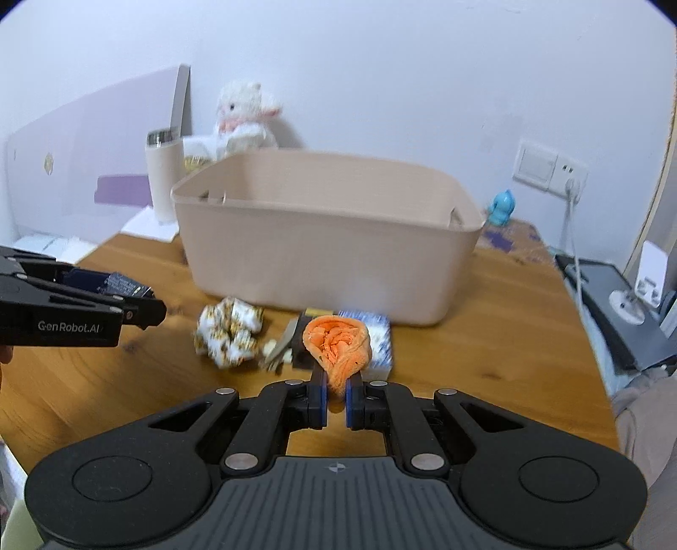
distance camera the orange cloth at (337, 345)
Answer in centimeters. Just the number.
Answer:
13.7
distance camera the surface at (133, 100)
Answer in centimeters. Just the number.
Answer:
61.3
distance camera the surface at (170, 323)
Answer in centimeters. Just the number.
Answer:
29.7
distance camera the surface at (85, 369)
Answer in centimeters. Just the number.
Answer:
23.4
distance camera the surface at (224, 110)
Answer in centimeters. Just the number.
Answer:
54.4
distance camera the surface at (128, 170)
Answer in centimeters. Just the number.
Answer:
70.5
